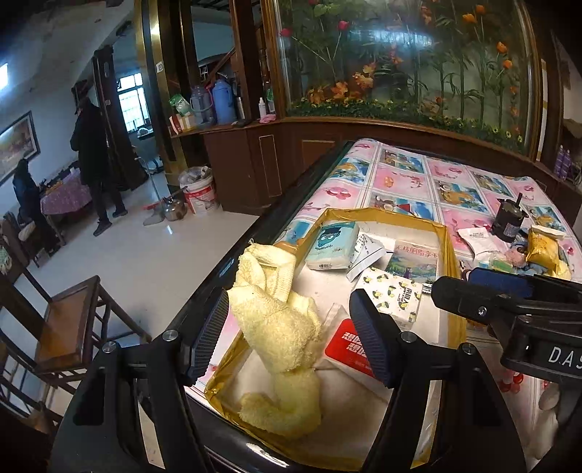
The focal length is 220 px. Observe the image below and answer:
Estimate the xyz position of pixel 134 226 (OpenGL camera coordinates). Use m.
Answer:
(-1.594, 0.124, -1.936)

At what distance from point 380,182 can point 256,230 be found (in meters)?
0.29

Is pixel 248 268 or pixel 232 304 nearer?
pixel 232 304

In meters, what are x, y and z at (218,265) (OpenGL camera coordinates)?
(-0.101, -0.039, -0.314)

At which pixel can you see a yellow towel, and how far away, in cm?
(276, 328), 15.4 cm

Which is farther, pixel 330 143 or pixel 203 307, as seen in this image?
pixel 330 143

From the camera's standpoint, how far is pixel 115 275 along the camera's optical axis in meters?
1.39

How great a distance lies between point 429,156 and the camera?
1.908 ft

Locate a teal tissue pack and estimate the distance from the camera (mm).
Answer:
[331, 246], 262 mm

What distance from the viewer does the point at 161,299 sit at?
119.0 cm

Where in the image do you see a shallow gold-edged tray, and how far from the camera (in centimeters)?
[449,255], 21.9 centimeters

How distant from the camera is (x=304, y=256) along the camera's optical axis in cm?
28.0

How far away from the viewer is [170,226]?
1.82 metres

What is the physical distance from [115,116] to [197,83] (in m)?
1.84

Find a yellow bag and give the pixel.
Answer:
(544, 247)

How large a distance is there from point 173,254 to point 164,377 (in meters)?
1.68

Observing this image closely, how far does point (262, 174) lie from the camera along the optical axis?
157.3cm

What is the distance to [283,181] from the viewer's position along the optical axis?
65.38 inches

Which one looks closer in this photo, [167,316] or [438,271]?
[438,271]

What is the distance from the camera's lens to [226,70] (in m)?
1.42

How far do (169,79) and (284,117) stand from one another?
3.748 ft
